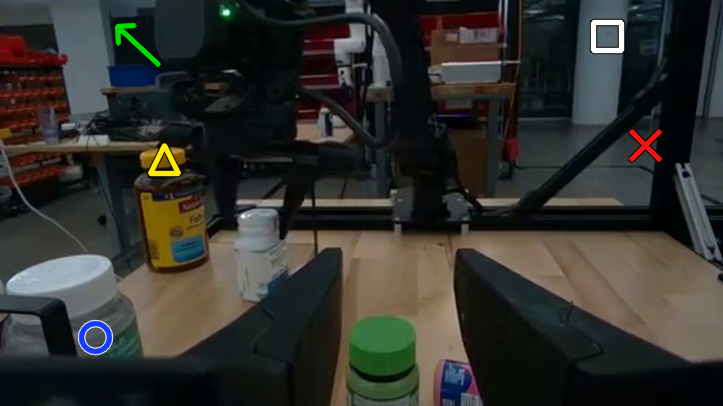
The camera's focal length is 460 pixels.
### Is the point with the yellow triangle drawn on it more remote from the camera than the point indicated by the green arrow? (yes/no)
no

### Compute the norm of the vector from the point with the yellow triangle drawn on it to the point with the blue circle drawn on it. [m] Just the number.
0.29

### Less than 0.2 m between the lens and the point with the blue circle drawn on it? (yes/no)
no

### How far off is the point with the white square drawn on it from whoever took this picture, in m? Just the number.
4.96

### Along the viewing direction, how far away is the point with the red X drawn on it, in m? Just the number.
4.64

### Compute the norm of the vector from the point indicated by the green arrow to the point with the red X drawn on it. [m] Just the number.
5.63

